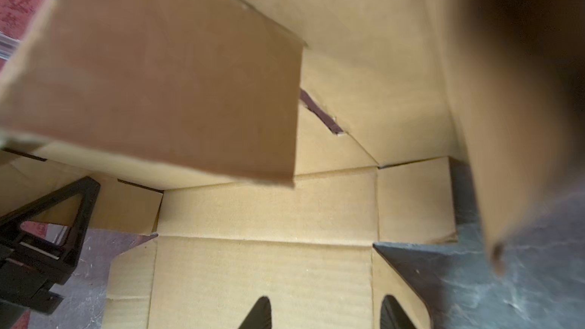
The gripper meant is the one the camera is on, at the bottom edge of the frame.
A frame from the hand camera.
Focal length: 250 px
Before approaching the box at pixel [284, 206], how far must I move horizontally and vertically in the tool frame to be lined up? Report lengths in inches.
Left: 1.1 inches, then down: 1.3 inches.
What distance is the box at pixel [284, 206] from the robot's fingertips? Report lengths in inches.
4.7 inches.
